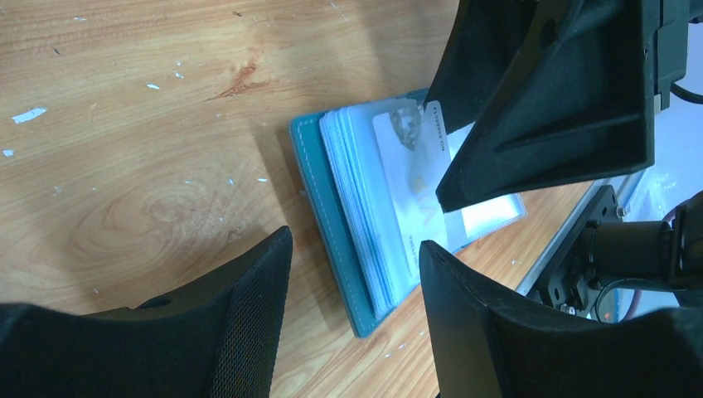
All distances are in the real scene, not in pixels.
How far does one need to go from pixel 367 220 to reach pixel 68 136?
0.379ft

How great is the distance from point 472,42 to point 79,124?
17.5cm

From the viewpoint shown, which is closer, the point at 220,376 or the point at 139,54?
the point at 220,376

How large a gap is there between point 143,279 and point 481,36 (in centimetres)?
18.8

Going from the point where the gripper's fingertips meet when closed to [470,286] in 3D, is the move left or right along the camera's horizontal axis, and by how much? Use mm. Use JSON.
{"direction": "right", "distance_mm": 30}

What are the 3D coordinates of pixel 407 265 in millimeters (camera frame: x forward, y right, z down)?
(179, 25, 31)

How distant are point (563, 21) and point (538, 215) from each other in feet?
0.756

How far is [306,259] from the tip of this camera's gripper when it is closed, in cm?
3.1

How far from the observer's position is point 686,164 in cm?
52.3

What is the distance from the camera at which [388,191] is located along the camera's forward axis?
175 mm

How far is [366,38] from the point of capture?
20.3 centimetres

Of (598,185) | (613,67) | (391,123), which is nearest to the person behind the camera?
(613,67)

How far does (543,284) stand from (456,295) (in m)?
0.243

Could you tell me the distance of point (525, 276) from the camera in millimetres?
289

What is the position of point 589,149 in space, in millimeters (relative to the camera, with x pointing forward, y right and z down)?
(145, 94, -22)

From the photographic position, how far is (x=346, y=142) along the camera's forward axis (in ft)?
0.524

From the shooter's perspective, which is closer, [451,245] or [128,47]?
[128,47]

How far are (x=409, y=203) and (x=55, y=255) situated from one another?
14.3cm

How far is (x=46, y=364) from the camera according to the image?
3.6 cm

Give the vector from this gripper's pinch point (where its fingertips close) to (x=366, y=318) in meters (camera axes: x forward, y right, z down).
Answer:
(0.020, 0.005, 0.036)

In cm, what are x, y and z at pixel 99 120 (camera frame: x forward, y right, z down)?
(12.3, -9.0, -2.9)

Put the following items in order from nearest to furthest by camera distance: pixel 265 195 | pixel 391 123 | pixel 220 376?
pixel 220 376, pixel 265 195, pixel 391 123

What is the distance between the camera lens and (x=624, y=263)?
310 millimetres

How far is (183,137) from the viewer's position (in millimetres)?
140

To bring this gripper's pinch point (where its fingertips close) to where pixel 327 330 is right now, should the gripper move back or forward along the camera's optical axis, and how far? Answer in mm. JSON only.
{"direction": "forward", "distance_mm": 23}

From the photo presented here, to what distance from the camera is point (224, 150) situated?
5.87 inches

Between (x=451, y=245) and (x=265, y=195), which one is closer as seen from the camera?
(x=265, y=195)
